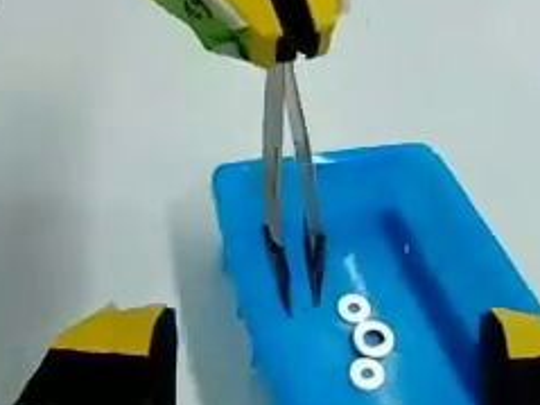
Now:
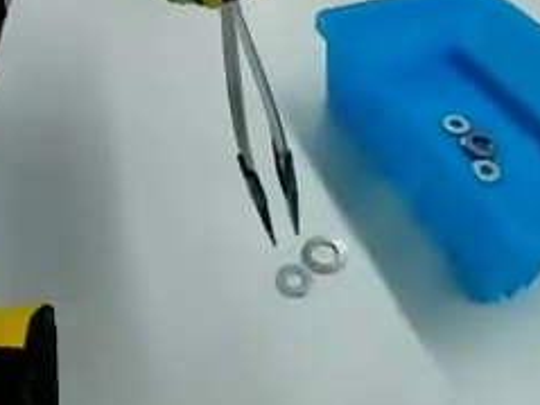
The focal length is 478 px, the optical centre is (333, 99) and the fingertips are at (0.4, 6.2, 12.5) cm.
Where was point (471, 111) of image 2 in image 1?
[377, 295]
